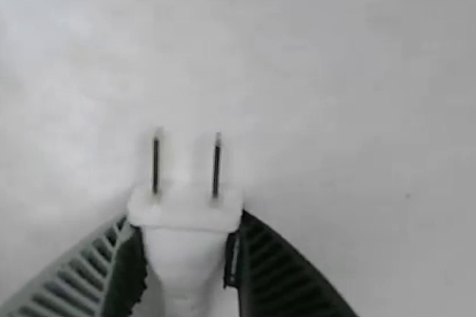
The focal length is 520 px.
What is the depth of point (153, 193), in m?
0.123
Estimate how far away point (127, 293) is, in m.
0.108
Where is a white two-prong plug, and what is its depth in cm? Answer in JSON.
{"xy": [185, 221], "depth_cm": 11.5}
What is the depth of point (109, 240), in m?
0.118
